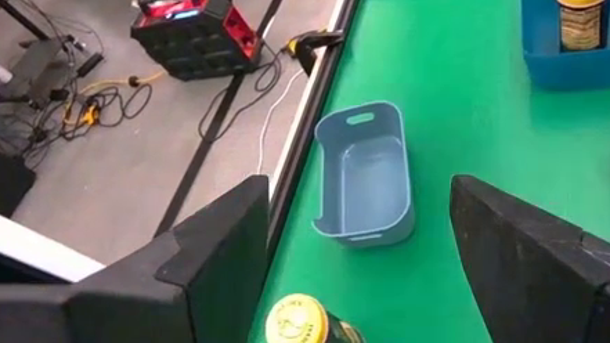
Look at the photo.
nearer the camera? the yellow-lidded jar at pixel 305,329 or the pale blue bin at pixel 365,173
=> the yellow-lidded jar
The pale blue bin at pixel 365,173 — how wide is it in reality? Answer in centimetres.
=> roughly 9.9 cm
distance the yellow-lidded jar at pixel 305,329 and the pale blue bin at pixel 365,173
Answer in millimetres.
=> roughly 221 mm
